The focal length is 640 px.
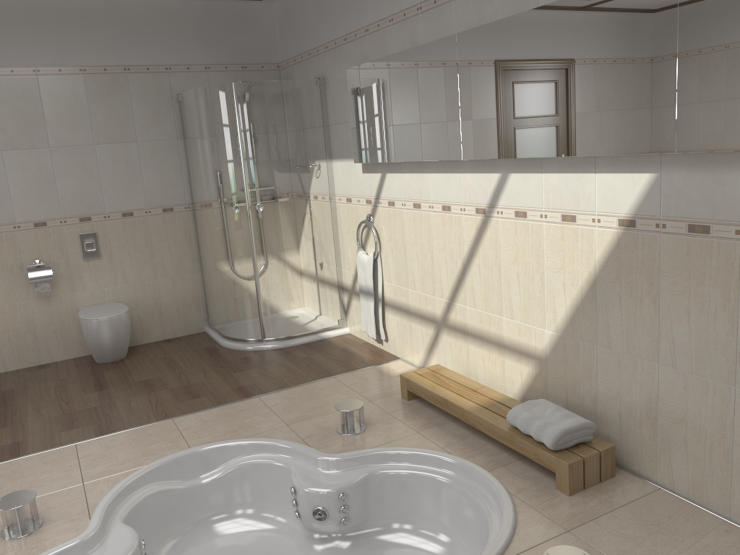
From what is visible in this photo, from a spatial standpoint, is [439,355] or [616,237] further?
[439,355]

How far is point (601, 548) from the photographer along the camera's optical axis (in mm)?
2192

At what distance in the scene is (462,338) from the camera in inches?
142

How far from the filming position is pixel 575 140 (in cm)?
253

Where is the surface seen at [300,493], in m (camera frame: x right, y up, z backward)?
(-0.31, -0.96, -2.86)

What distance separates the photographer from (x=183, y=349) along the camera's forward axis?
4.89 metres

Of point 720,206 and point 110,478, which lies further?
point 110,478

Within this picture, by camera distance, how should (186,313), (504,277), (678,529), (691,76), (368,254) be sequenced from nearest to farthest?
1. (691,76)
2. (678,529)
3. (504,277)
4. (368,254)
5. (186,313)

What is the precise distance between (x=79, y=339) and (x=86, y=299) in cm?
31

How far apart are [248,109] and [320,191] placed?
2.51 feet

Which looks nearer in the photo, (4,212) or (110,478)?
(110,478)

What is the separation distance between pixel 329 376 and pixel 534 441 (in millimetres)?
1659

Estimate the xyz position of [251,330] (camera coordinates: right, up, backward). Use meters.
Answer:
(-0.87, -0.39, -4.74)

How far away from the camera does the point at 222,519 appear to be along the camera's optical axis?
3.16 meters

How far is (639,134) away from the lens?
2.26 metres

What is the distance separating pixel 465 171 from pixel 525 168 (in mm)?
458

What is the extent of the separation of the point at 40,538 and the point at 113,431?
983 mm

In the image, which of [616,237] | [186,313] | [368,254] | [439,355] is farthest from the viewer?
[186,313]

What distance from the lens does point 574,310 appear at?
110 inches

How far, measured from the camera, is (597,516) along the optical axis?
7.79ft

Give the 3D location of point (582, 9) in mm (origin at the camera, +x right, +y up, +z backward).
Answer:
(794, 1002, -2391)

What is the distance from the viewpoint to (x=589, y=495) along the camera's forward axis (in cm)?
251

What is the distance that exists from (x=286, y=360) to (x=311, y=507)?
5.56 ft
